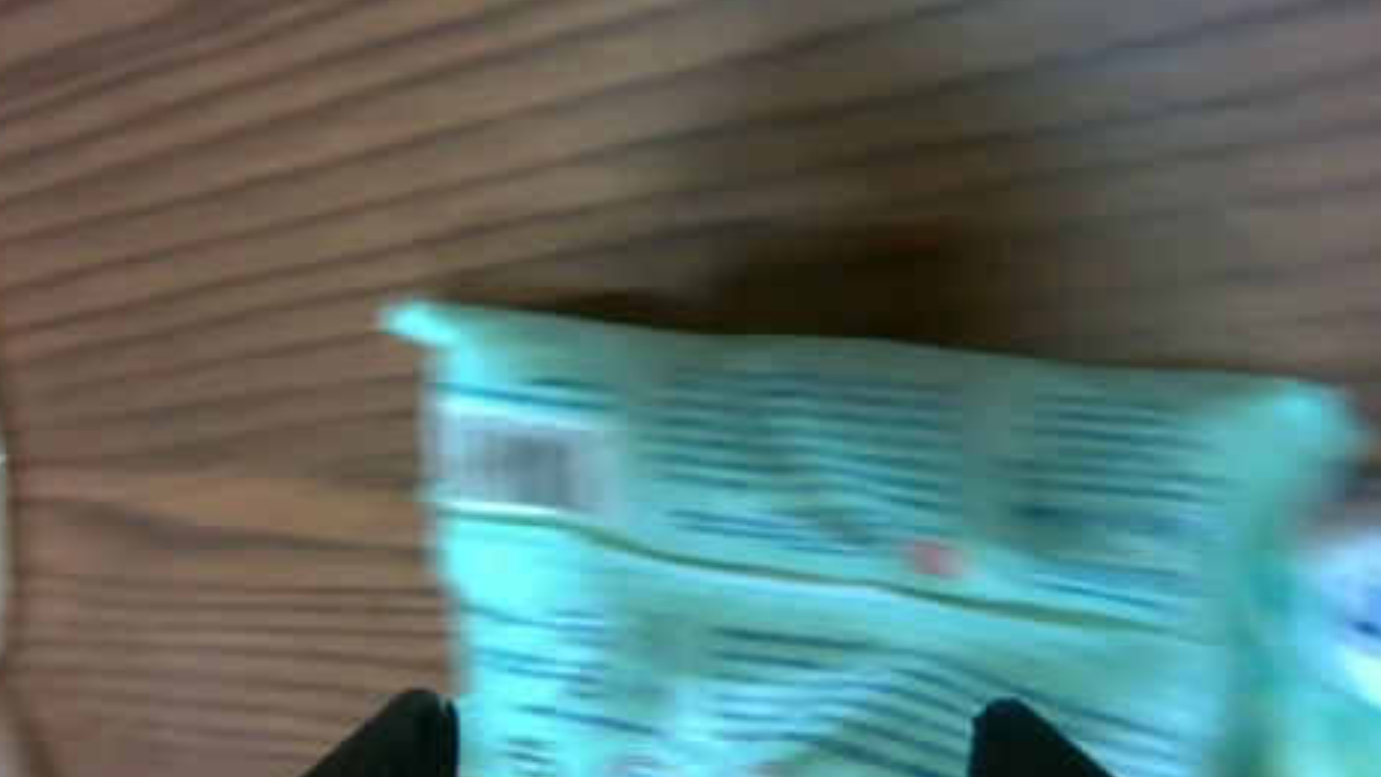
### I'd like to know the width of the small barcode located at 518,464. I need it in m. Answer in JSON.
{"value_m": 0.013}

